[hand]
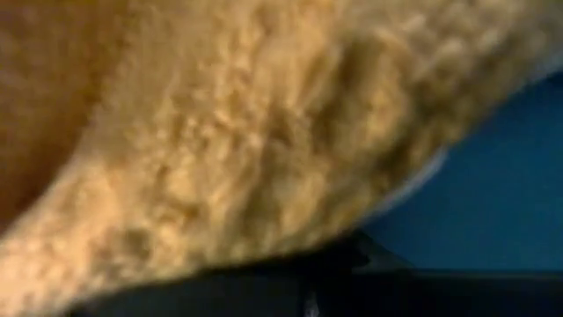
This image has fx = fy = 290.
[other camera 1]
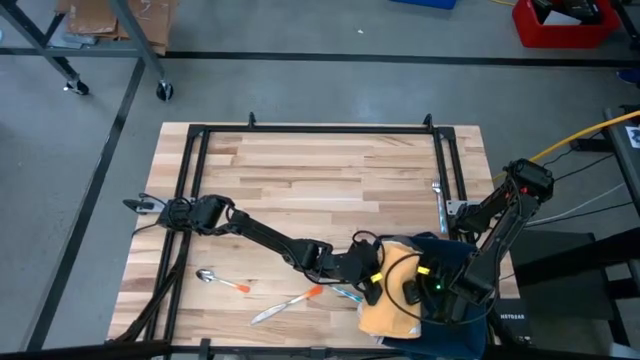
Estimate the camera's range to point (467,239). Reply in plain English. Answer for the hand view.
The z-distance from the camera to point (467,239) is 15.6 cm.
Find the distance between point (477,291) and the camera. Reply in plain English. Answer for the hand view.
The z-distance from the camera to point (477,291) is 3.6 cm.
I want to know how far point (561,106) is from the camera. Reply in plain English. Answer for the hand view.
Measured from the camera, point (561,106) is 13.9 cm away.
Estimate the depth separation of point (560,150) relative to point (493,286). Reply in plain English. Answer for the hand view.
The extra depth of point (560,150) over point (493,286) is 10.4 cm.
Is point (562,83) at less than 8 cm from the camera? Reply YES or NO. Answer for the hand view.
NO
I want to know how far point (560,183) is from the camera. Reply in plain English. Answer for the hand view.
From the lens, point (560,183) is about 14.1 cm away.
